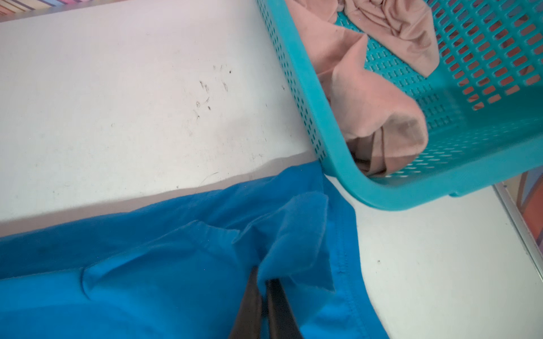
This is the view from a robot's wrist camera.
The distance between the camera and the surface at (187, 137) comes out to 22.3 cm.
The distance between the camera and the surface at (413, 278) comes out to 19.5 cm.
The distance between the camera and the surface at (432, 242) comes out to 20.4 cm.
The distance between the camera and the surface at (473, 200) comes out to 21.5 cm.
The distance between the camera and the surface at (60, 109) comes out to 22.8 cm.
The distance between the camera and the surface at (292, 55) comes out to 12.7 cm.
